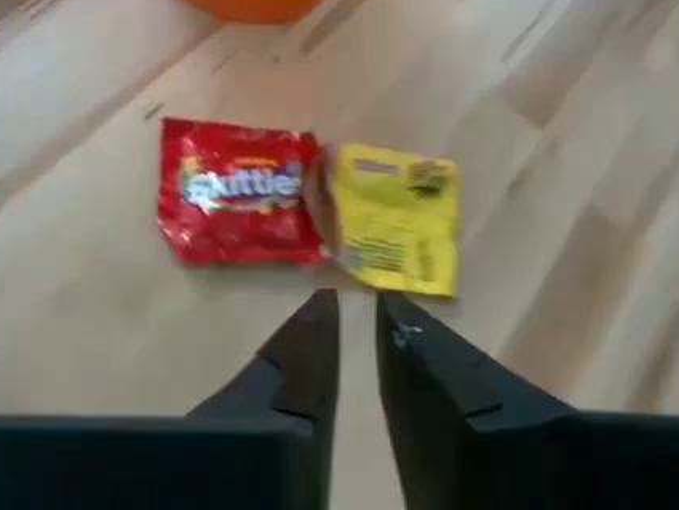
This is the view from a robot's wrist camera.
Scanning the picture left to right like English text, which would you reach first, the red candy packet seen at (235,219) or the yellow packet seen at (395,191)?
the red candy packet
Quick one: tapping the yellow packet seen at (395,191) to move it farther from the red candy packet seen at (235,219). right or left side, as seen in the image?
left
